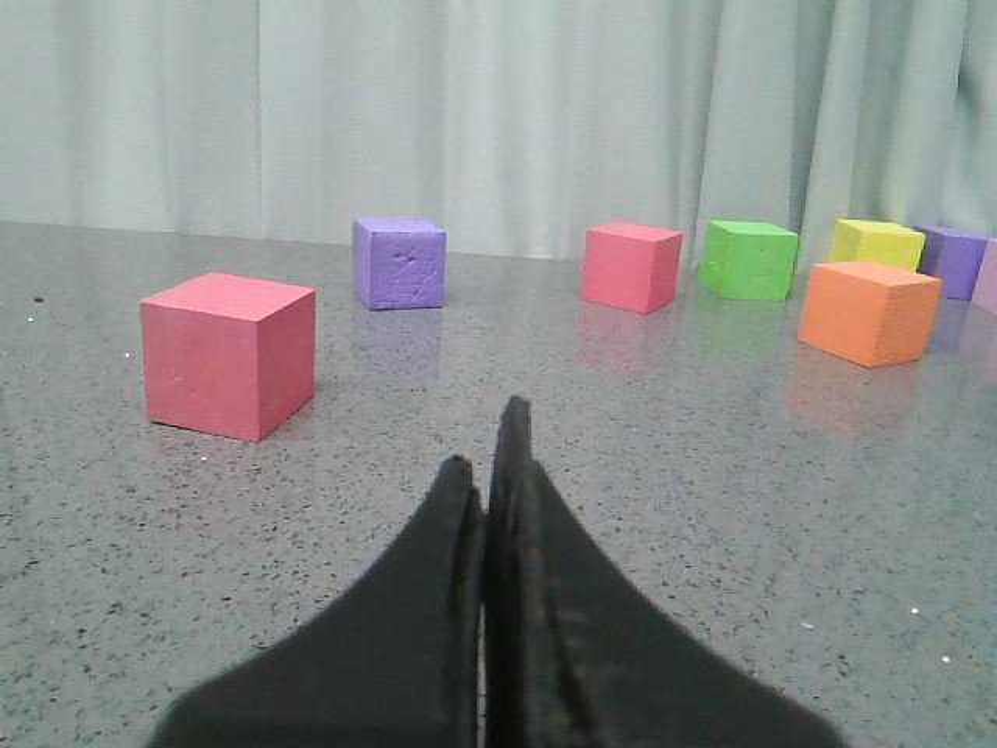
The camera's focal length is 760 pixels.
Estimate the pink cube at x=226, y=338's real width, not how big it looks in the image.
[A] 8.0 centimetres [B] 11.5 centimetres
[A]
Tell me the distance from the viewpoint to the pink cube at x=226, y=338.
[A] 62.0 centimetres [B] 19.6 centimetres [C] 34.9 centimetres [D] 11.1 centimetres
[C]
